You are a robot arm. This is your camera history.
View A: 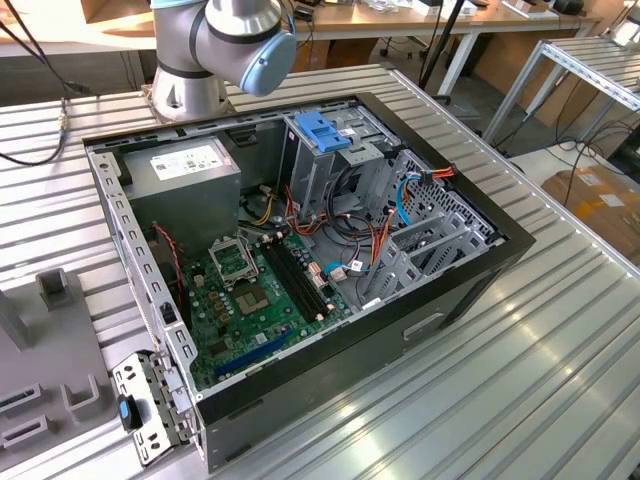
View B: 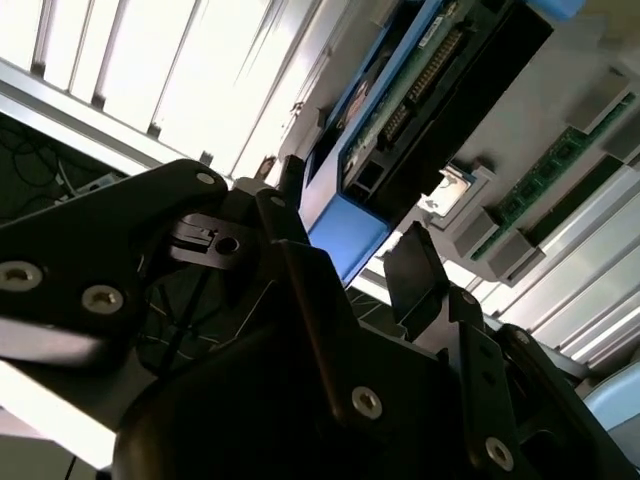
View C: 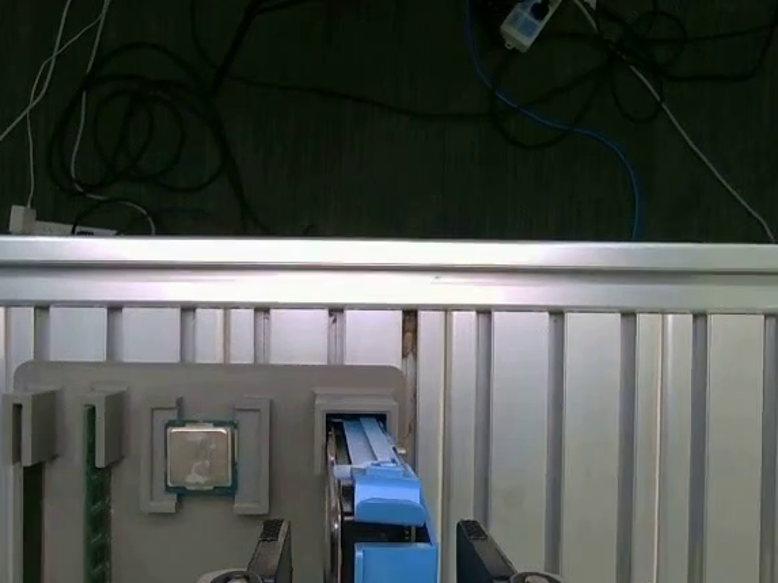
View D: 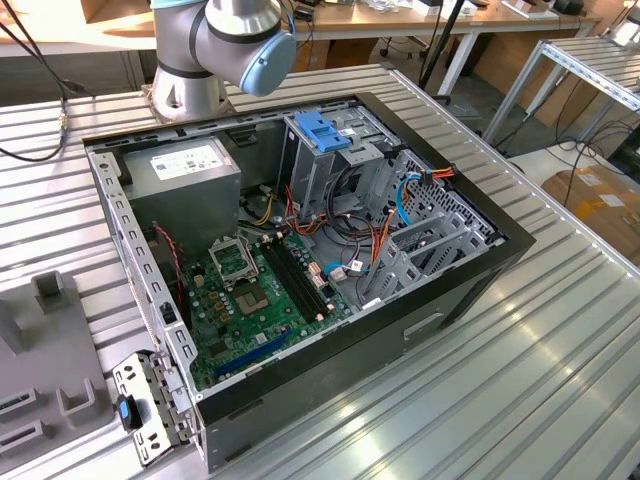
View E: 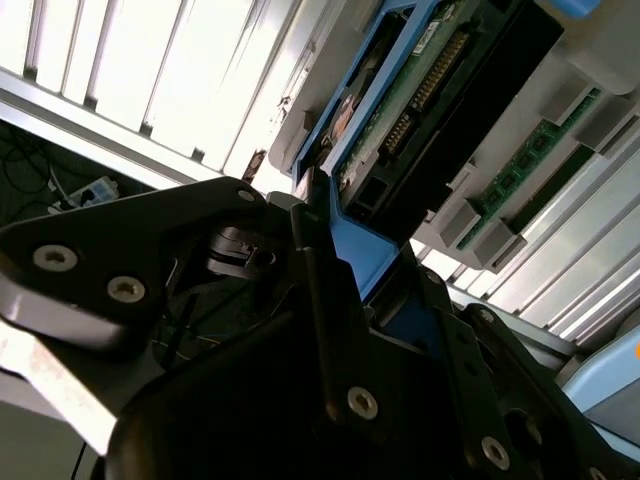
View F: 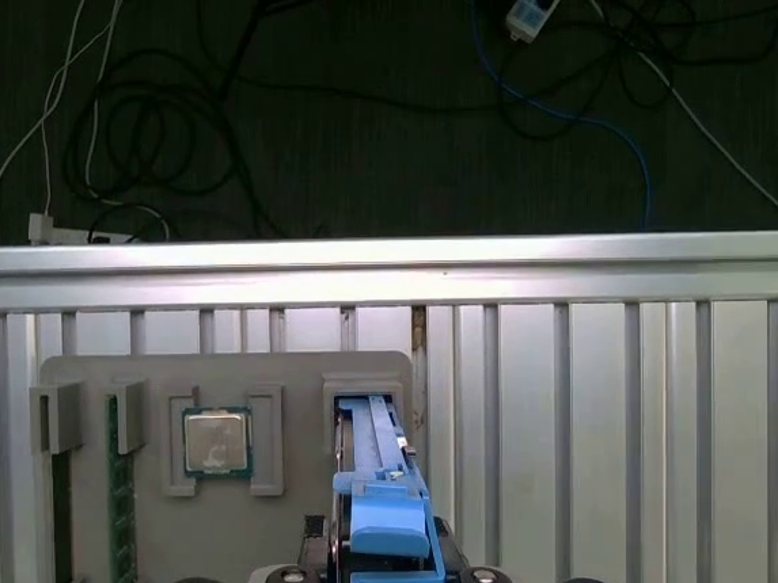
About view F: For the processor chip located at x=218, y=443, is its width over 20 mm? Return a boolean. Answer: true
